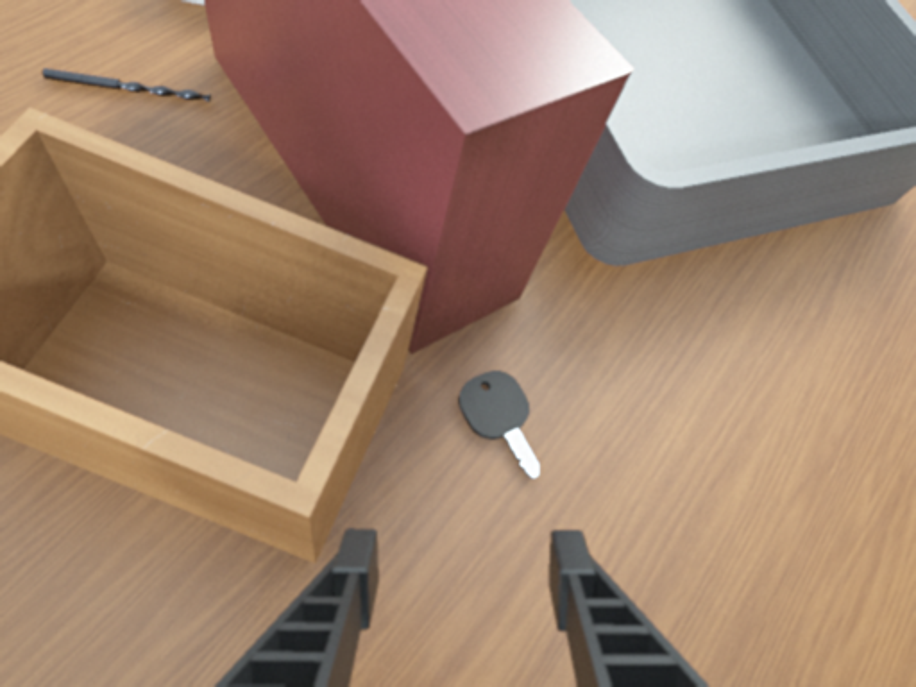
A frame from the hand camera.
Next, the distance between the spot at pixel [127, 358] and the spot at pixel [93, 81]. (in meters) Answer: 0.137 meters.
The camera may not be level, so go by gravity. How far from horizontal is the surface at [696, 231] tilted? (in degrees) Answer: 90 degrees.
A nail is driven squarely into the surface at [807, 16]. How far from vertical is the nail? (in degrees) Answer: 90 degrees.
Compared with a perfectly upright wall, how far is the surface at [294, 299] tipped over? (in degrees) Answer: 0 degrees.
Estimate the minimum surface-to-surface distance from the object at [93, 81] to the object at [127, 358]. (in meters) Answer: 0.082 meters.
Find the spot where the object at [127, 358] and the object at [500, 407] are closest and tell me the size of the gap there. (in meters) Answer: 0.024 meters.
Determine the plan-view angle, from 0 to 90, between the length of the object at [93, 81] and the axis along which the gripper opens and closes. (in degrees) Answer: 1 degree.
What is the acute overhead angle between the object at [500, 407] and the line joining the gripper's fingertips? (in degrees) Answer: 62 degrees.
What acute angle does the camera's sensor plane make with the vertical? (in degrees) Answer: 62 degrees.
